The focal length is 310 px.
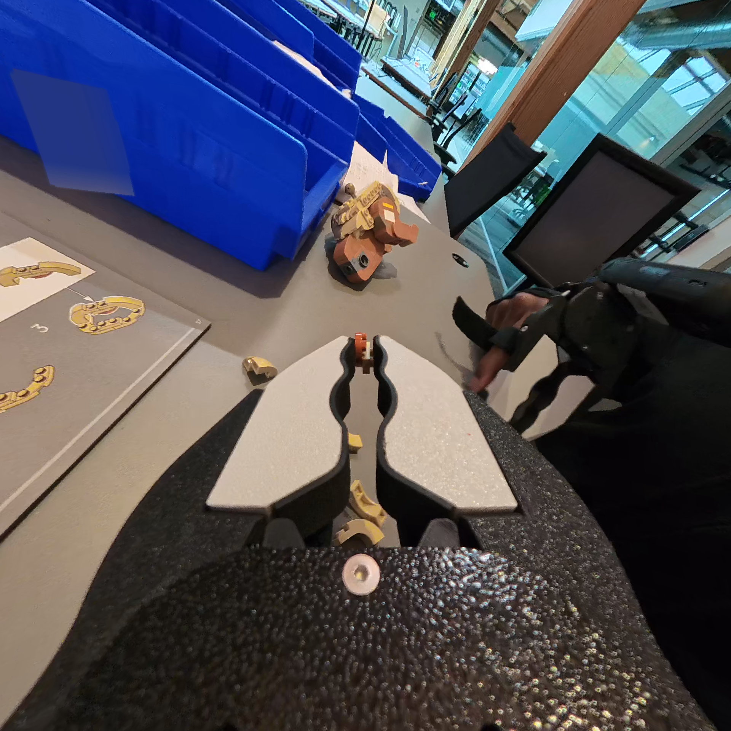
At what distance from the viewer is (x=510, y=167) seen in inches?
32.54

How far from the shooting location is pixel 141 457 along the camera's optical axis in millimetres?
137

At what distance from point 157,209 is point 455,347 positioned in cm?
28.8

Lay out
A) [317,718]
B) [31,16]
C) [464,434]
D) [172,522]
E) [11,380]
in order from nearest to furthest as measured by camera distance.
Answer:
[317,718]
[172,522]
[464,434]
[11,380]
[31,16]

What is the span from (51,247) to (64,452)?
126 mm

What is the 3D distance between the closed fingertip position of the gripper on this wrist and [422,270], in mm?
300

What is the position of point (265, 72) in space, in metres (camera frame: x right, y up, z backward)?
(-0.100, 0.294, -0.307)

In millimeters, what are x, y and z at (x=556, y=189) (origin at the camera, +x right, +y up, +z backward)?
(480, 443, -770)

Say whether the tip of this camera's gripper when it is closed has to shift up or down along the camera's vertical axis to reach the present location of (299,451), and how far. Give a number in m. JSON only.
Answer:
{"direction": "down", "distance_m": 0.032}

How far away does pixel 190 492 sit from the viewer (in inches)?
2.57

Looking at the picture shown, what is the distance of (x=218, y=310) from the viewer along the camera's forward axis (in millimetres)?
206

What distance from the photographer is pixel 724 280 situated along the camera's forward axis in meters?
0.168

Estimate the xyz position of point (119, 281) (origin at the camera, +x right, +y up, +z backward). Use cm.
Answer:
(-14.5, 4.9, -18.1)

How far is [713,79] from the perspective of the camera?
3042mm

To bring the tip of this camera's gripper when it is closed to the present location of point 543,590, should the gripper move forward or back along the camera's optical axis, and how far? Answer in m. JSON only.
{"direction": "back", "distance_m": 0.095}

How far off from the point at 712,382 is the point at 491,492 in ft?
1.001

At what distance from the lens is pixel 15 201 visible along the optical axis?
18.0 centimetres

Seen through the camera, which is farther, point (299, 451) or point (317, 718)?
point (299, 451)

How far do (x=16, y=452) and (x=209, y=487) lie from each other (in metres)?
0.111

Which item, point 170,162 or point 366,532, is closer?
point 366,532

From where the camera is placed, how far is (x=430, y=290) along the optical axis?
0.388 m

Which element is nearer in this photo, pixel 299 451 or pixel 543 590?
pixel 543 590

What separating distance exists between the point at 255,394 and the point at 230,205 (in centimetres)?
17.5

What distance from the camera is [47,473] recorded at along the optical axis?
117 millimetres

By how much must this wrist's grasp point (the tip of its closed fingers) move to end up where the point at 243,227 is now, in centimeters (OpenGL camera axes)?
(-8.7, 8.8, -7.7)

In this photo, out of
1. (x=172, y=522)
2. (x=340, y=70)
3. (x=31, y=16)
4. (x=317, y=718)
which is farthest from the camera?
(x=340, y=70)
